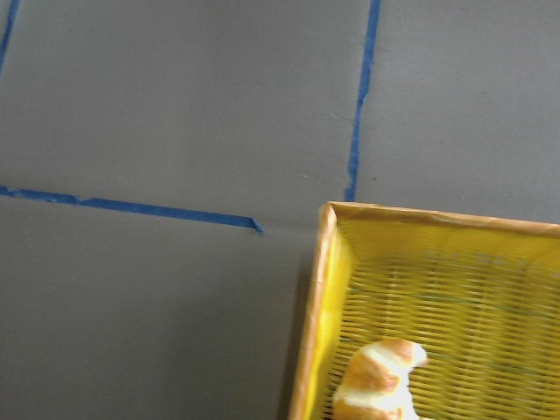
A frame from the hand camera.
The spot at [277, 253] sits 39 centimetres from the camera.
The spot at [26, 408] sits 38 centimetres from the camera.
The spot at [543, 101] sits 39 centimetres from the camera.
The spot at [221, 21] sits 44 centimetres from the camera.
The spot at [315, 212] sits 39 centimetres from the camera.
